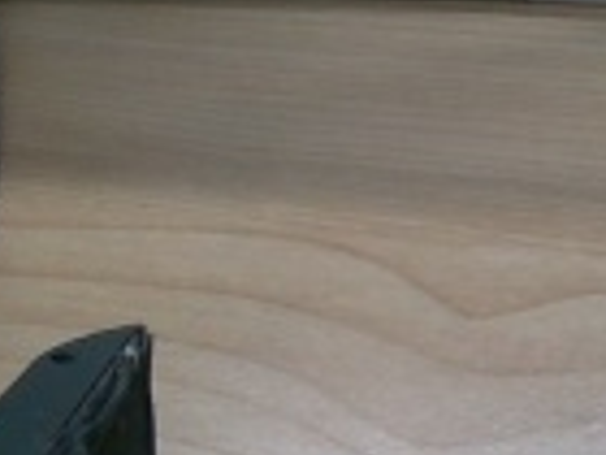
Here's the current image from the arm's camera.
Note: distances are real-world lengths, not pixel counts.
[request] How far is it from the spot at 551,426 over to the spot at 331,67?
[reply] 9.5 centimetres
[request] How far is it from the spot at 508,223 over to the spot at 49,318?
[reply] 8.8 centimetres
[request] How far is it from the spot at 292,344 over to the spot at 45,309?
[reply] 5.0 centimetres
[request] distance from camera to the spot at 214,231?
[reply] 18.5 centimetres
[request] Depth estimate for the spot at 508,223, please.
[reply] 17.2 centimetres
